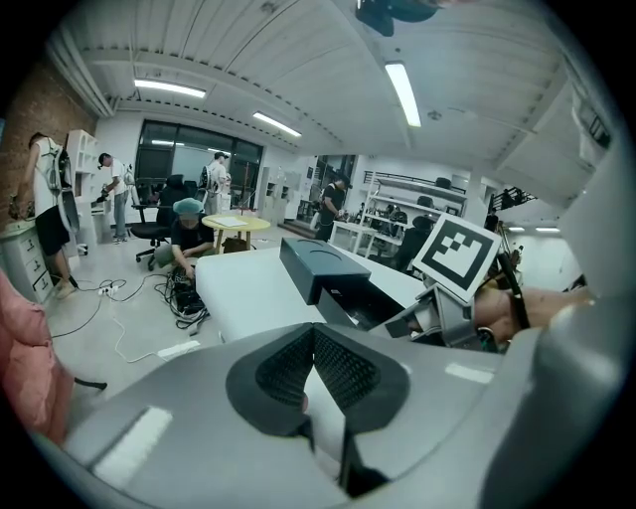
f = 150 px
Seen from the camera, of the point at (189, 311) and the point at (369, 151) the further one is the point at (369, 151).
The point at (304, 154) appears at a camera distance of 4.7 meters.
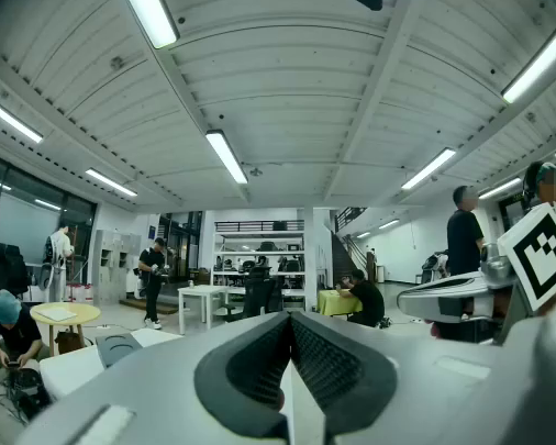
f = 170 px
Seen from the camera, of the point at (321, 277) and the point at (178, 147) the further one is the point at (321, 277).
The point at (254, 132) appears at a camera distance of 2.2 meters.
